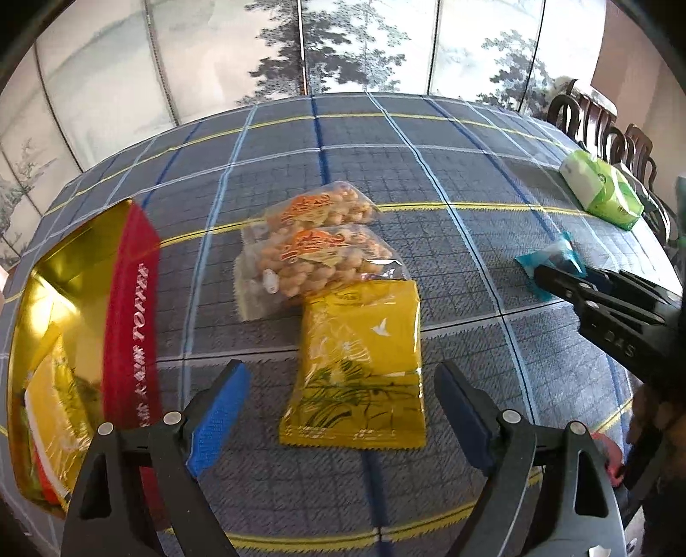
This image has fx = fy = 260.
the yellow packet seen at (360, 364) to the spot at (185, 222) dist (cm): 20
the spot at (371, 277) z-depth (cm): 15
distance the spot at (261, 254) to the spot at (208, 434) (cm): 10
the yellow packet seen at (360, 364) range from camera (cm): 12
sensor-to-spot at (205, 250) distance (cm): 19
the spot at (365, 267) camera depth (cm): 15
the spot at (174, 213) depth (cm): 21
